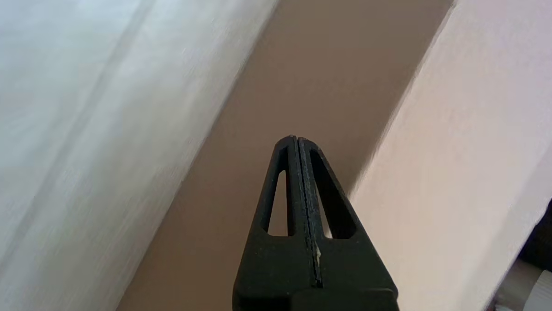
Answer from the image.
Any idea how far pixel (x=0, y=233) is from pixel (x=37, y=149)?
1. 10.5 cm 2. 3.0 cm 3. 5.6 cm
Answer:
3
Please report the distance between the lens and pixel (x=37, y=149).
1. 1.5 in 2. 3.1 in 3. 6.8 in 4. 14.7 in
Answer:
3
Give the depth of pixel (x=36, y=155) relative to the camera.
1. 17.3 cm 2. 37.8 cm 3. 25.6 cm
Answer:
1
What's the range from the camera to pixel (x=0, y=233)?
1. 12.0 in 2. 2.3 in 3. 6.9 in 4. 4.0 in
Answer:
3
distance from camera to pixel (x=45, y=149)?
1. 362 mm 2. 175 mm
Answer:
2
